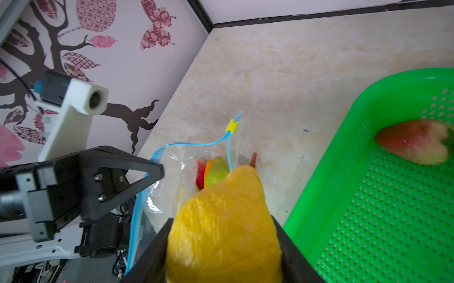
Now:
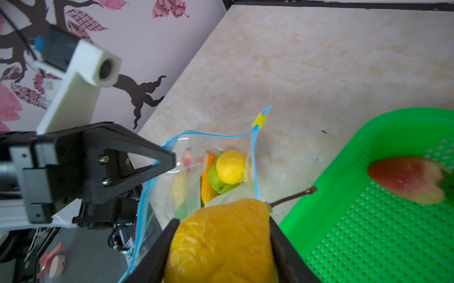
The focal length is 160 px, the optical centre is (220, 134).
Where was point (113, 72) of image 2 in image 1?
[102, 101]
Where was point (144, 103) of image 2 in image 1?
[140, 128]
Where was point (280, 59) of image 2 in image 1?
[260, 70]
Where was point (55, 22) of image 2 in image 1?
[53, 66]
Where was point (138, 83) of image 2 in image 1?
[133, 110]
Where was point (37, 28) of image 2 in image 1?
[36, 73]
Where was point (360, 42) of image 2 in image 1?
[326, 46]
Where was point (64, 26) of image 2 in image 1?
[60, 68]
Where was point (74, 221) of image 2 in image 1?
[76, 251]
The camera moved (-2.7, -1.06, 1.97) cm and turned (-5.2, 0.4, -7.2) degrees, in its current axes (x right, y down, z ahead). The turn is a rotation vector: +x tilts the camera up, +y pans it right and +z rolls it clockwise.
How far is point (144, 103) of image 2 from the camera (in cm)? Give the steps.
Match in image 1: (140, 128)
Lens distortion: small
Without the rotation = (140, 128) rotated by (5.2, -0.4, 7.2) degrees = (140, 103)
Disparity in x = 140 - 144 = -4 px, too small to triangulate
Depth by eye ≈ 67.1 cm
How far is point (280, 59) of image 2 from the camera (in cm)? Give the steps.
Match in image 1: (260, 70)
Lens distortion: small, but non-square pixels can throw off triangulation
Depth by eye ≈ 43.1 cm
